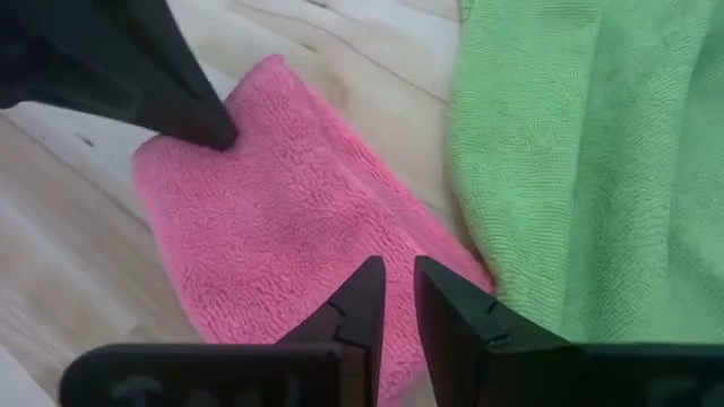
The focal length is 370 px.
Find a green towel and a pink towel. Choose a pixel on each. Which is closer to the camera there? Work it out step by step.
Green towel: at (586, 135), depth ≈ 18.2 cm
Pink towel: at (273, 213), depth ≈ 15.5 cm
Compare the depths: 15.5 < 18.2
Closer to the camera: pink towel
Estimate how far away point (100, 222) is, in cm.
19.1
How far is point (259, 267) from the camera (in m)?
0.15
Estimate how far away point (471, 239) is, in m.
0.17
